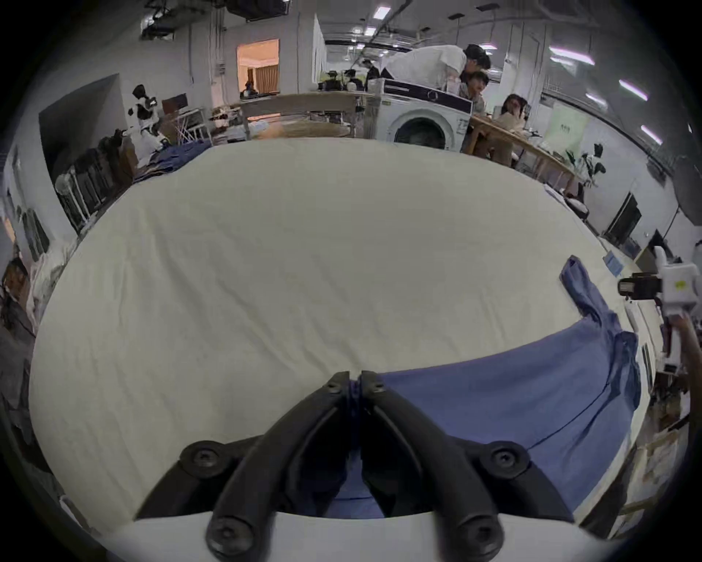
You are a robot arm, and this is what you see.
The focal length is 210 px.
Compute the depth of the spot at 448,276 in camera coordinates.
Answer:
Approximately 241 millimeters.
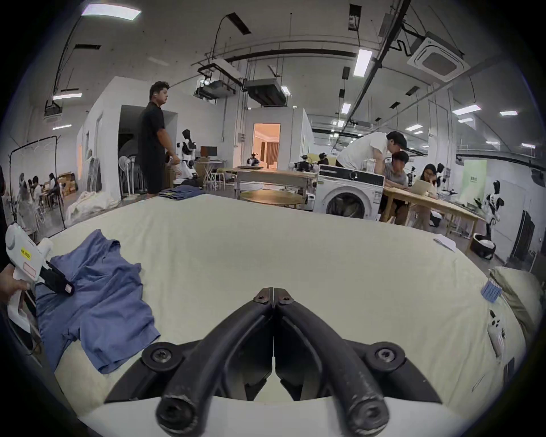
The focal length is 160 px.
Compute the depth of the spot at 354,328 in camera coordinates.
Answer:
Approximately 222 millimeters.
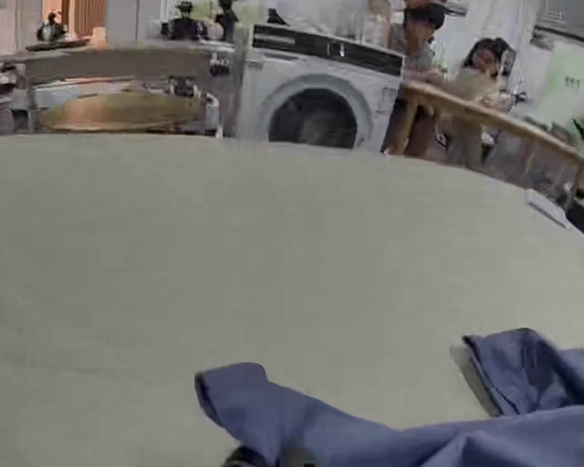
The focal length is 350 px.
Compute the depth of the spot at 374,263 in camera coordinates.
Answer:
Approximately 436 millimeters.
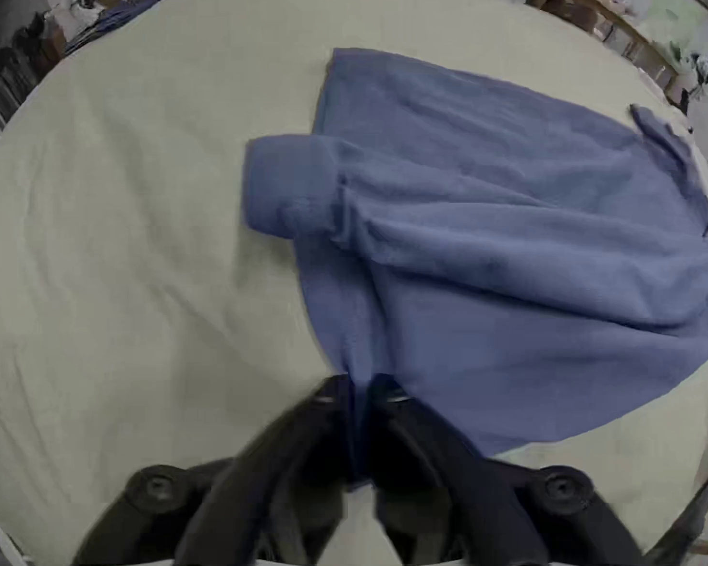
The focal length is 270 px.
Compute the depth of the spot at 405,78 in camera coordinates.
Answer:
Approximately 149 millimeters.
